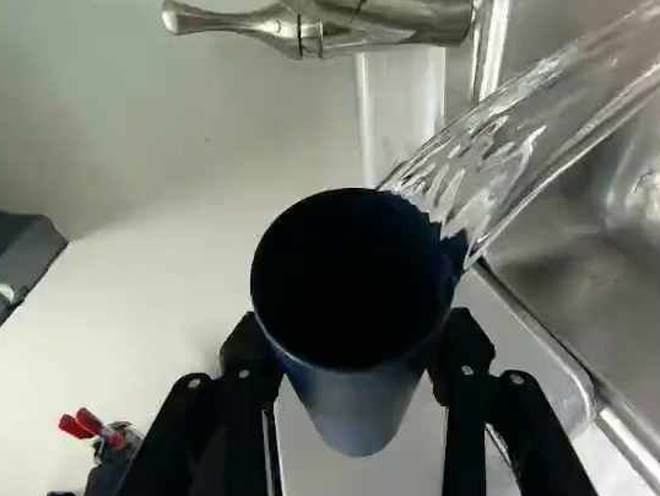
> Answer this for the image: pixel (658, 346) closer to the camera than pixel (196, 200)? Answer in JSON.
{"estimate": true}
> depth from camera for pixel (54, 9)
Answer in centimetres. No need to be exact. Answer in JSON.
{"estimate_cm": 29}
> Can you see whether pixel (79, 341) or pixel (656, 103) is farther from the camera? Answer in JSON.
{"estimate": "pixel (79, 341)"}
> Compared with pixel (568, 356), is pixel (568, 270) farther from the camera? Answer in JSON.
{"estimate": true}
